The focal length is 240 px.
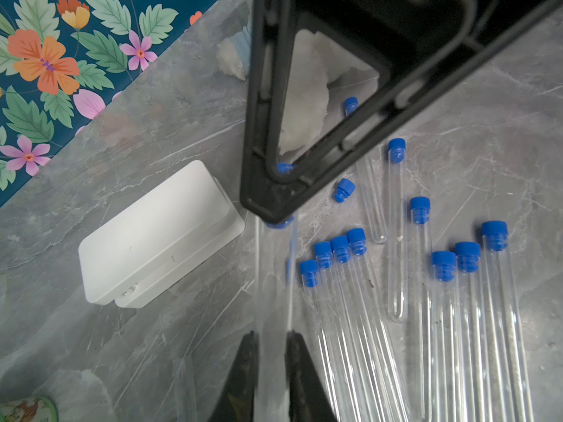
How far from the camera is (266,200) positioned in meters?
0.08

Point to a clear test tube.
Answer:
(274, 278)

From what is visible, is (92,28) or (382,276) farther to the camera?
(92,28)

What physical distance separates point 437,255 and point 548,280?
76mm

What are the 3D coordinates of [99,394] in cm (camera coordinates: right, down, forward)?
(-16.7, 15.8, 21.2)

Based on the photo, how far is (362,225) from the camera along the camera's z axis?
223 millimetres

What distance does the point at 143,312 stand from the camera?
0.770 feet

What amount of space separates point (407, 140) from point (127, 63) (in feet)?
1.51

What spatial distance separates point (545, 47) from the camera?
0.25 m

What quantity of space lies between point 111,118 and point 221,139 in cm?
21.5

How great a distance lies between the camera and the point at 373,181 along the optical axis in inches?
9.34

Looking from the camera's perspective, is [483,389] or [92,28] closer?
[483,389]

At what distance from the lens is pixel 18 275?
287 mm

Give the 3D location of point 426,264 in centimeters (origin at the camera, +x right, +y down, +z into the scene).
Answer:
(12.1, 4.2, 19.9)

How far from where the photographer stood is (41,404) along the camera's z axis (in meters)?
0.21

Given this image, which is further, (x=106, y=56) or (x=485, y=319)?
(x=106, y=56)

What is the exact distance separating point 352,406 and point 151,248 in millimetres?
194

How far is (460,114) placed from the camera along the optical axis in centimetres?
24.5
